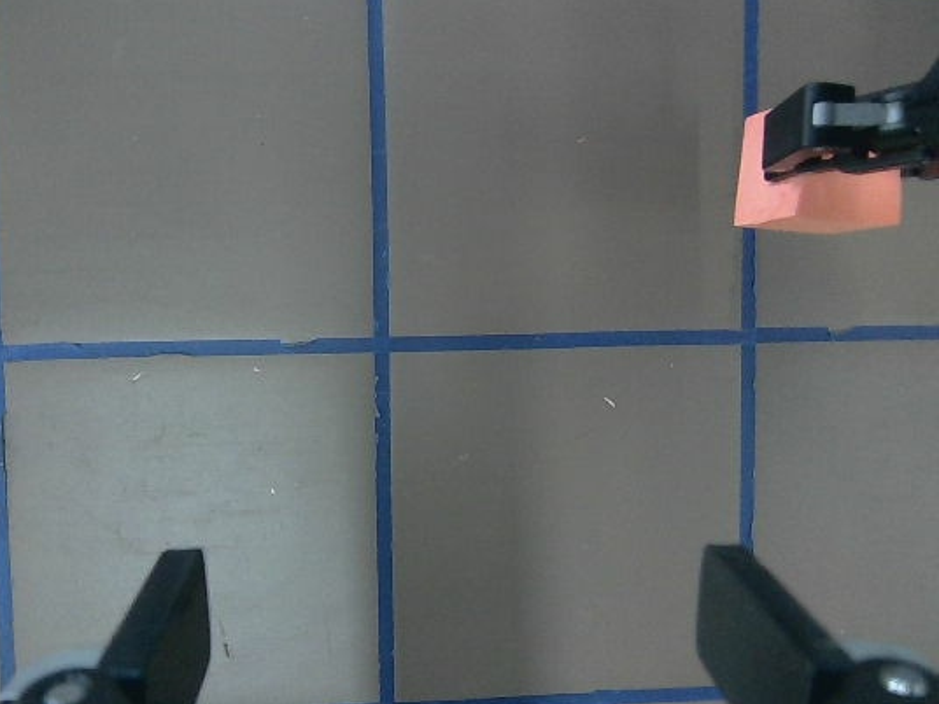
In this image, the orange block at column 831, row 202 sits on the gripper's right.
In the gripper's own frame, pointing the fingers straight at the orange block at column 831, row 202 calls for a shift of 196 millimetres right and 68 millimetres up.
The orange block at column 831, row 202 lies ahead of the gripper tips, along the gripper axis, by 263 millimetres.
